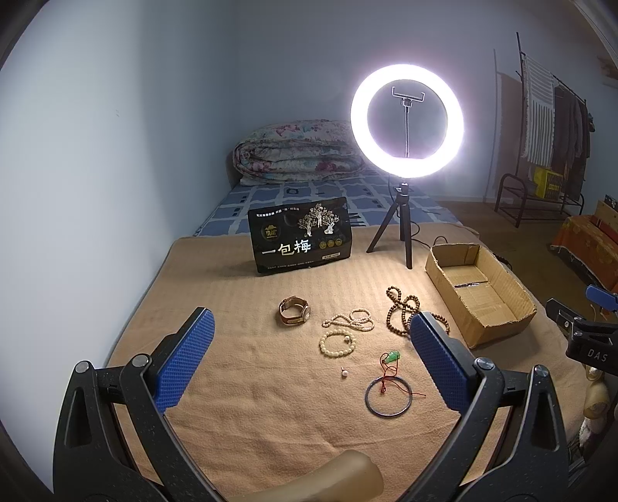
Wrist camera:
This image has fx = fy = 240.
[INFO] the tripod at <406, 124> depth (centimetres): 44.0
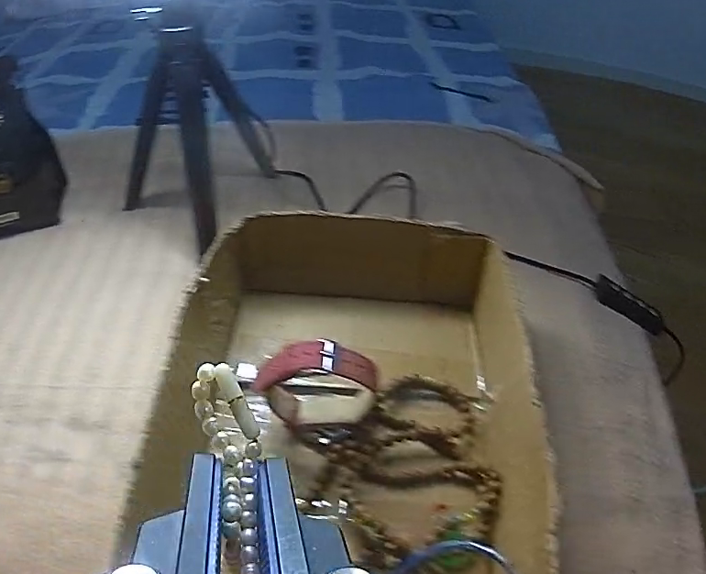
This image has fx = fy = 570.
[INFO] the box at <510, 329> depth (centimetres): 30.4
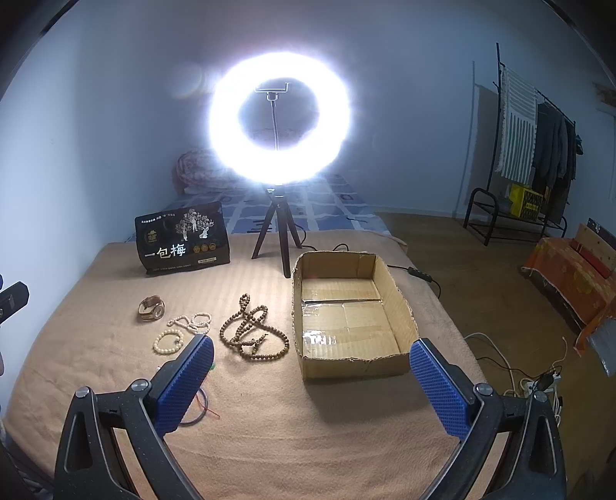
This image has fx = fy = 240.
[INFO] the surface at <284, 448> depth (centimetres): 22.3
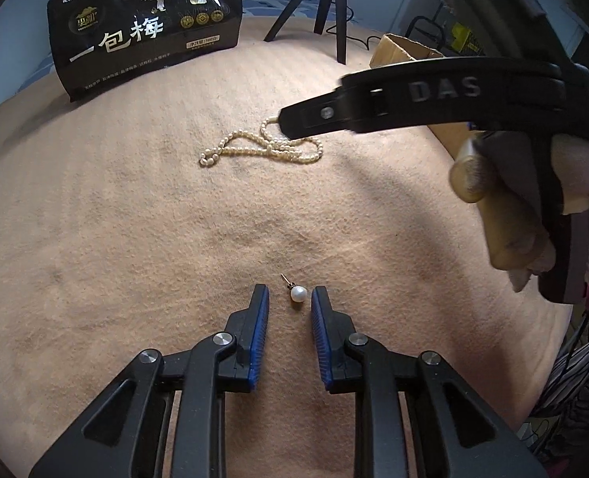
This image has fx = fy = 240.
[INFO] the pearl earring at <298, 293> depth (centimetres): 12.8
